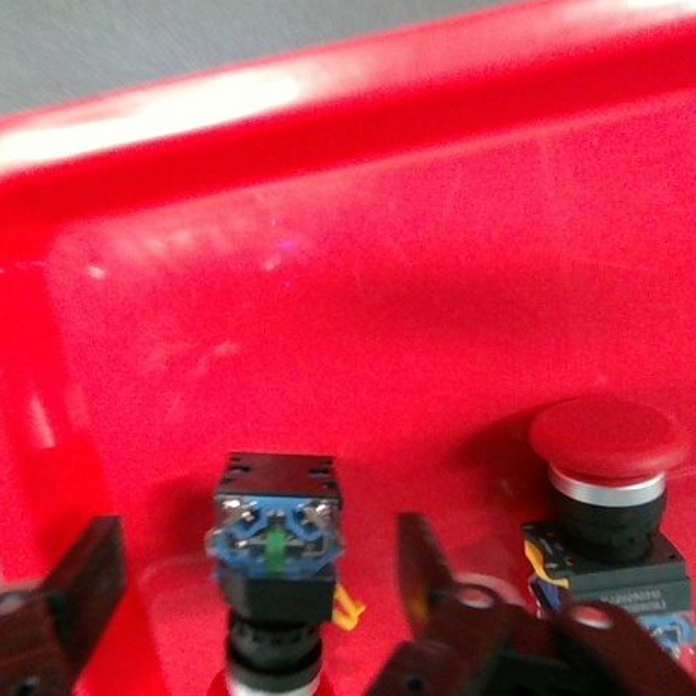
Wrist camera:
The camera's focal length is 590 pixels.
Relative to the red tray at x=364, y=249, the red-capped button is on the right in the image.
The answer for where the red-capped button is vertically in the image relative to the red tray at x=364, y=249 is down.
